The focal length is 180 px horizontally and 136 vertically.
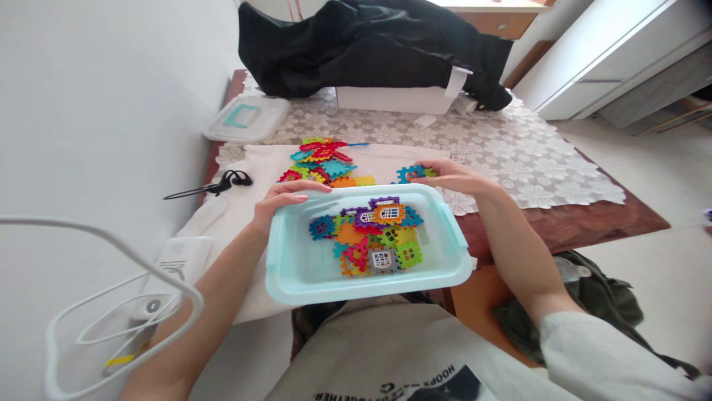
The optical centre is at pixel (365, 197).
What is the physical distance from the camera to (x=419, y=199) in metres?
0.294

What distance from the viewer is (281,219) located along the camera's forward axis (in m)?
0.226

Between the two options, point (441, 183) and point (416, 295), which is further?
point (416, 295)

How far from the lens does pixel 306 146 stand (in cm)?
41.4

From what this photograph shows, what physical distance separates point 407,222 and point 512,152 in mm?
463

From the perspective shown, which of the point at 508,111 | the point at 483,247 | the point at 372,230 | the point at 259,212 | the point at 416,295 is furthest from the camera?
the point at 508,111

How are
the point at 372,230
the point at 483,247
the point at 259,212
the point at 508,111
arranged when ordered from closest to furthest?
the point at 259,212
the point at 372,230
the point at 483,247
the point at 508,111

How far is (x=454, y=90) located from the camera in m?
0.437

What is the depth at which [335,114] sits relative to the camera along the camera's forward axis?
54.0 centimetres

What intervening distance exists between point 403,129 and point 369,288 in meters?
0.526

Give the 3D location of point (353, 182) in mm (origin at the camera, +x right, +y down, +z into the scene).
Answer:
(-25, -42, 377)

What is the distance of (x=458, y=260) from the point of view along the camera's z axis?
217mm

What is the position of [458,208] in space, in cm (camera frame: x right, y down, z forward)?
(20.9, 3.2, 39.3)

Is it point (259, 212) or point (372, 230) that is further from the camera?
point (372, 230)

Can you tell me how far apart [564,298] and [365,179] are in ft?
1.387

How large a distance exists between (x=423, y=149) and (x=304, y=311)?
63.0 cm

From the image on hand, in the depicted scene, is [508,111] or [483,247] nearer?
[483,247]

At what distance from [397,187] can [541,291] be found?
31.2 centimetres

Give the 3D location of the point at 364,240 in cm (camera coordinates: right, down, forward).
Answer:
(0.0, 9.5, 29.2)

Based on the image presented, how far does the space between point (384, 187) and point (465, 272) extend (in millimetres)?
177

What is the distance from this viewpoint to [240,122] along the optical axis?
48.6 cm

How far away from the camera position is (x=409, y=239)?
1.074ft

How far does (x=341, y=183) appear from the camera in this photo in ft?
1.227
